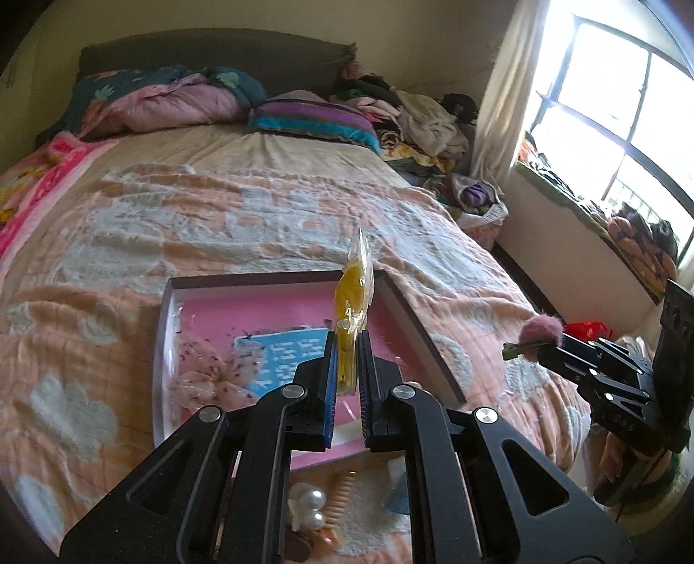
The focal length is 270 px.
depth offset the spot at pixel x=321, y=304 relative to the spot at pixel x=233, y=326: 7cm
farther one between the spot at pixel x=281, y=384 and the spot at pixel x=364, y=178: the spot at pixel x=364, y=178
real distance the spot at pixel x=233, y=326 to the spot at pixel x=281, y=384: 9cm
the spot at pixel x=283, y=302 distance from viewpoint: 34cm
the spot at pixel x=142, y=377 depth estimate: 20cm
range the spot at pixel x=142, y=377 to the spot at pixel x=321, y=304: 24cm
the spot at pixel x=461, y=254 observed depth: 58cm
